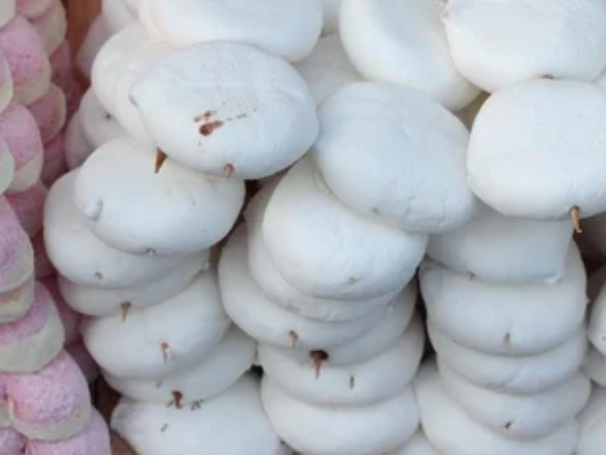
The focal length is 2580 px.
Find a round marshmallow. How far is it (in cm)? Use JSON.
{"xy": [229, 109], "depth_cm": 82.5}
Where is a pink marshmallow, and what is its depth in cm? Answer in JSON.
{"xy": [26, 337], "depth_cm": 89.3}
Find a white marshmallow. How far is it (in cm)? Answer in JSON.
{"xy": [559, 148], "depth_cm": 83.9}
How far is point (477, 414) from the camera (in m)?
0.948
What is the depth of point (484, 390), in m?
0.941
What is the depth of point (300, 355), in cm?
93.2
